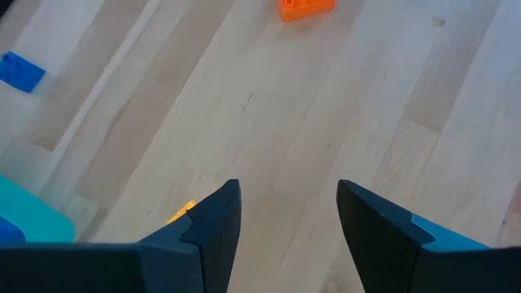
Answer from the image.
Prompt: Suppose the blue block near (22,74) slid a tiny bit right within the picture. Would its on-screen distance from the red-orange block near (295,11) grow?
[A] yes
[B] no
Response: B

Prompt: To set a cup down as far from the blue block near (22,74) as possible, which side of the image should it go on, right or left?
[A] right
[B] left
Response: A

